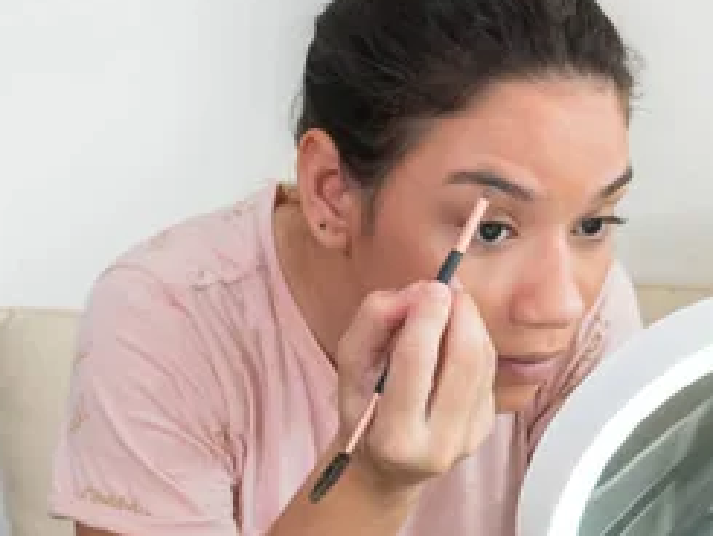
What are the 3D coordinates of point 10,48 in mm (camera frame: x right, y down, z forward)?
(-442, -280, 1589)

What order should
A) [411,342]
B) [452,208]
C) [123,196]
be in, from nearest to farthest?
[411,342] → [452,208] → [123,196]

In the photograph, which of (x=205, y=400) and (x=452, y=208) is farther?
(x=205, y=400)

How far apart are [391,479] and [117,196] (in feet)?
3.50

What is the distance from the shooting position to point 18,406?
1.34 metres

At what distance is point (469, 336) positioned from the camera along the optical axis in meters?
0.55

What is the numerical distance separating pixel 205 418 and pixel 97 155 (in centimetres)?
87

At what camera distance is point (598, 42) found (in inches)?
28.2

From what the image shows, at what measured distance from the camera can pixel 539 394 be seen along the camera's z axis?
0.84m

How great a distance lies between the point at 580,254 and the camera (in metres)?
0.66

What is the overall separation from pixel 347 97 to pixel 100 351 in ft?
0.73

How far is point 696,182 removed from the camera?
163 centimetres

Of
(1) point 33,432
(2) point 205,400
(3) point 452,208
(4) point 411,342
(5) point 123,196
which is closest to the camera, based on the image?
(4) point 411,342

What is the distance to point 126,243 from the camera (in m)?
1.59

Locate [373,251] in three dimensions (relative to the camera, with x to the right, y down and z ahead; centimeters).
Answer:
(1, -1, 72)

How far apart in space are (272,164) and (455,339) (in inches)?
42.7

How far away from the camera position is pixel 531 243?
0.63 m

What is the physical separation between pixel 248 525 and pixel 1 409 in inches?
23.3

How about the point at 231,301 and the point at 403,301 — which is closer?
the point at 403,301

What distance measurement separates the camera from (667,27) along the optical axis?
5.37ft

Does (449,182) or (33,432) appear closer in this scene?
(449,182)

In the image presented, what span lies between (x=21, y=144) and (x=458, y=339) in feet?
3.79

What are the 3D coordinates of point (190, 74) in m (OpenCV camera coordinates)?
(-0.21, -0.25, 1.61)
